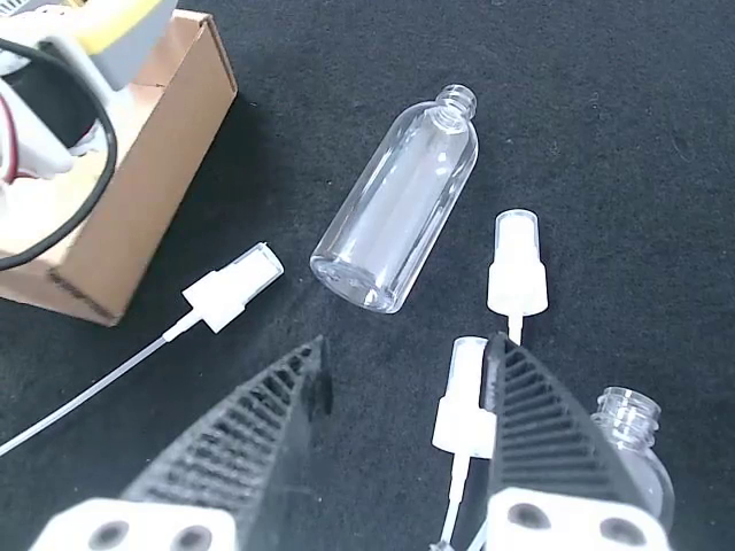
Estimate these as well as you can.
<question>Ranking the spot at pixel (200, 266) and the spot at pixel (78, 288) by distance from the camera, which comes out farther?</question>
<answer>The spot at pixel (200, 266)</answer>
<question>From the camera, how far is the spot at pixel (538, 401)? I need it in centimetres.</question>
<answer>~10.5cm</answer>
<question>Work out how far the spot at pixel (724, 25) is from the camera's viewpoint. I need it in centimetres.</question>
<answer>~25.7cm</answer>
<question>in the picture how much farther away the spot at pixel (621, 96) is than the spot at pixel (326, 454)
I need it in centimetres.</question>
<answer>~4.8cm</answer>
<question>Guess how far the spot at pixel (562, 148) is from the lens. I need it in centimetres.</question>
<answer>~24.1cm</answer>
